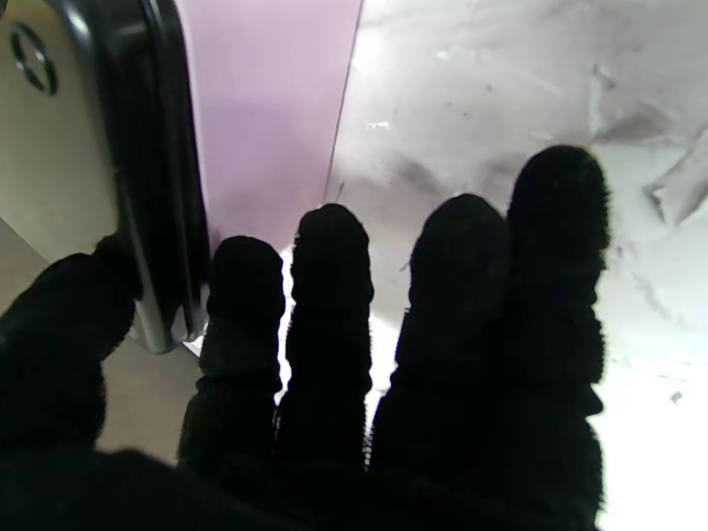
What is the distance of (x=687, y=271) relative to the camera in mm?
104

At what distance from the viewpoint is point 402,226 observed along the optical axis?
0.474 feet

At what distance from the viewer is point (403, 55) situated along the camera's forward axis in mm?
110

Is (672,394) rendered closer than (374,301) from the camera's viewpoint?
Yes

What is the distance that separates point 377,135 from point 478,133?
1.23 inches

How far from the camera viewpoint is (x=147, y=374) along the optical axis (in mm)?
376

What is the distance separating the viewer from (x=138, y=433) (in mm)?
341

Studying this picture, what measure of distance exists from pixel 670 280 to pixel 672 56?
5.3cm

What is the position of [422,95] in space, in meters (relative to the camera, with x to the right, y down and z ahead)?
(0.018, -0.046, 0.114)

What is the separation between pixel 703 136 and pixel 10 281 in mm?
533

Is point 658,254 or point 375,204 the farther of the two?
point 375,204

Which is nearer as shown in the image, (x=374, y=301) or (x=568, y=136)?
(x=568, y=136)

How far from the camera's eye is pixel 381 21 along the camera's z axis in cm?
10.8

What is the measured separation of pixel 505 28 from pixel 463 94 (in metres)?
0.017

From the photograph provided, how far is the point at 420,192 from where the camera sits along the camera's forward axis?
133 millimetres

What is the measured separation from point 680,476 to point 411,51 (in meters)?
0.159

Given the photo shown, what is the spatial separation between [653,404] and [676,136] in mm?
84

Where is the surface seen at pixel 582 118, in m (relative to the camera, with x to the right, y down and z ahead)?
(0.051, -0.033, 0.097)

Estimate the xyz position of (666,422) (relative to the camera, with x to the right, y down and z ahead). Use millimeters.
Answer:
(95, 48, 132)

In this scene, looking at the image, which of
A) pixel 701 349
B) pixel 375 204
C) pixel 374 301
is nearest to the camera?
pixel 701 349

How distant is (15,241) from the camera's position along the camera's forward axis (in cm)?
42.4

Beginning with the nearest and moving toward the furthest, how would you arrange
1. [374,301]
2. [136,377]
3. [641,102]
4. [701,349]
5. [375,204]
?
[641,102] < [701,349] < [375,204] < [374,301] < [136,377]

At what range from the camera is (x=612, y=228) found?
0.107 meters
